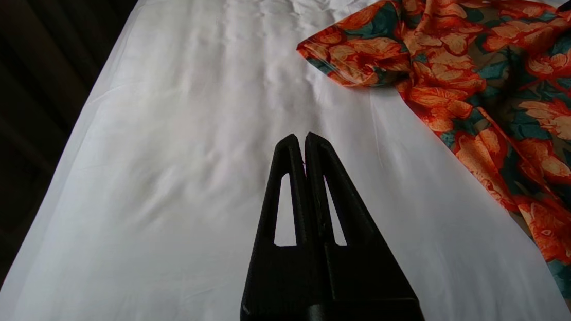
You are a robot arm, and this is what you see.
How much more depth does the surface at x=20, y=39 have than the surface at x=184, y=156? Around 63.9 cm.
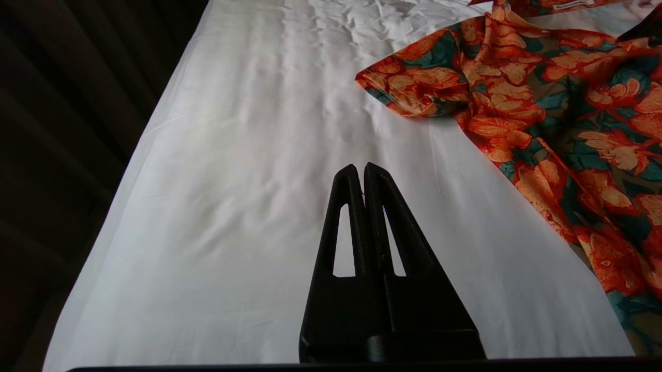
How much more depth does the surface at x=634, y=41 have than the surface at x=630, y=207? Around 12.2 cm.
